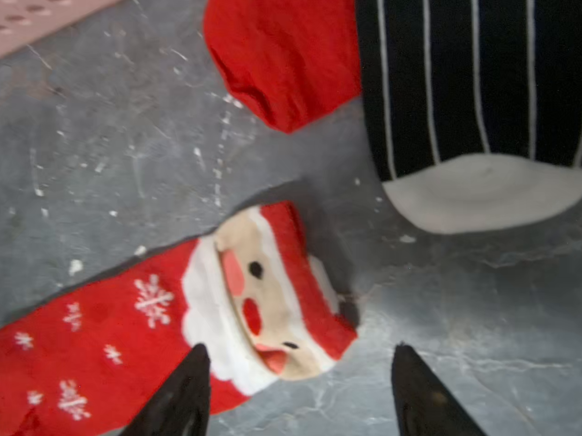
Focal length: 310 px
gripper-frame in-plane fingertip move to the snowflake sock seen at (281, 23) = left 1.3 cm, up 8.5 cm
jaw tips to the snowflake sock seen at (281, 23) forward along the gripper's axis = 9.0 cm
